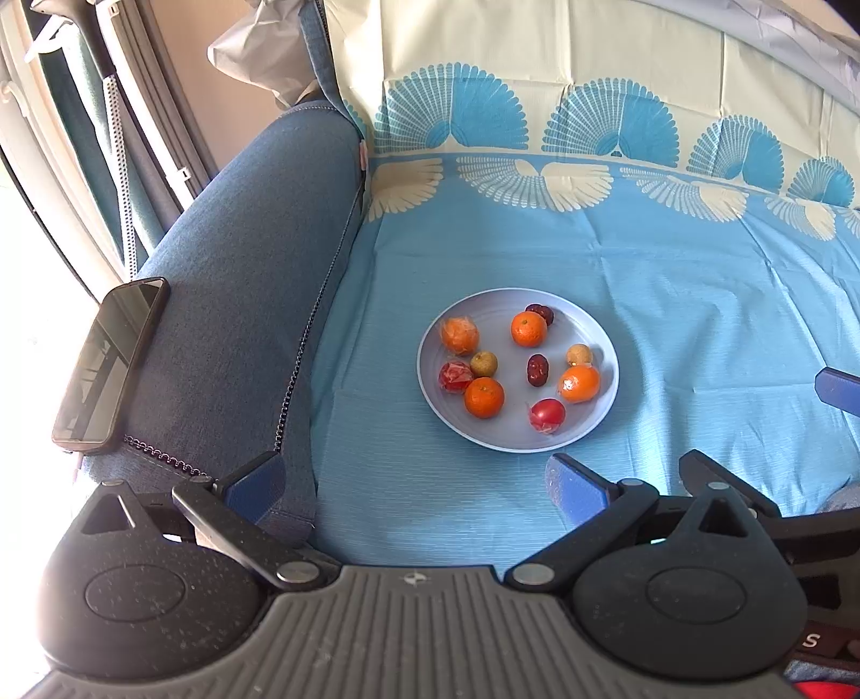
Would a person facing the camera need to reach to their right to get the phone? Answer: yes
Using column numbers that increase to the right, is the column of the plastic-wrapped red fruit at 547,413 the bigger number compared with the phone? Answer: yes
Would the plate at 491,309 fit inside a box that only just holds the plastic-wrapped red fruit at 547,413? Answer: no
